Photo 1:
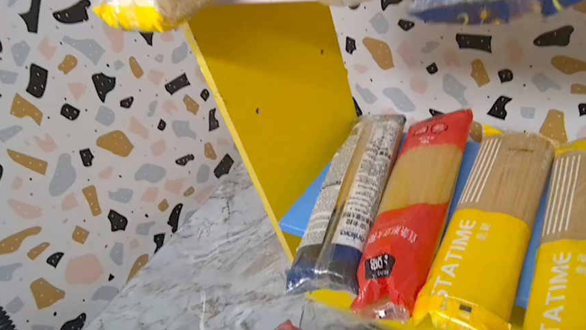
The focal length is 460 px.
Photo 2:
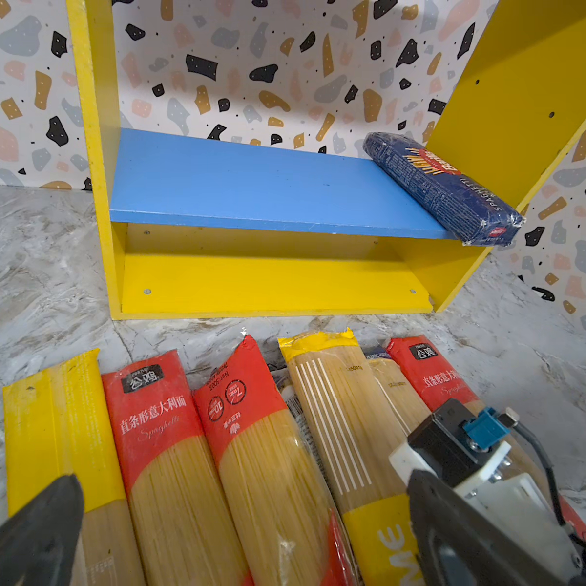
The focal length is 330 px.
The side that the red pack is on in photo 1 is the right.
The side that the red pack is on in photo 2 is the left.
